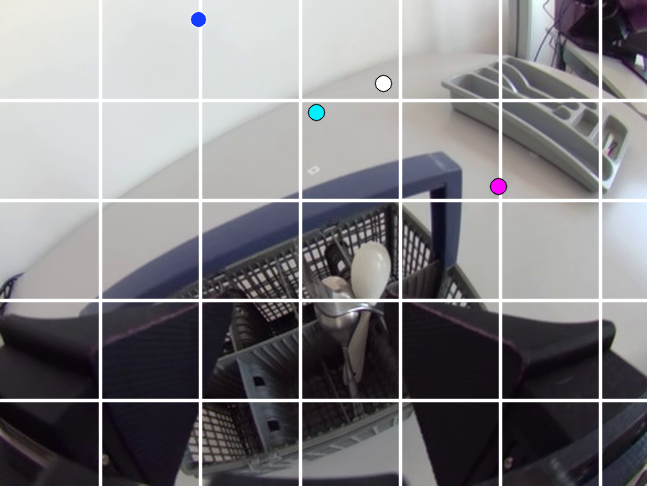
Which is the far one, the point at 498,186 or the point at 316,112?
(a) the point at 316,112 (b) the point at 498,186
(a)
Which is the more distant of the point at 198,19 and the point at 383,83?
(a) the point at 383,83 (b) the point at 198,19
(a)
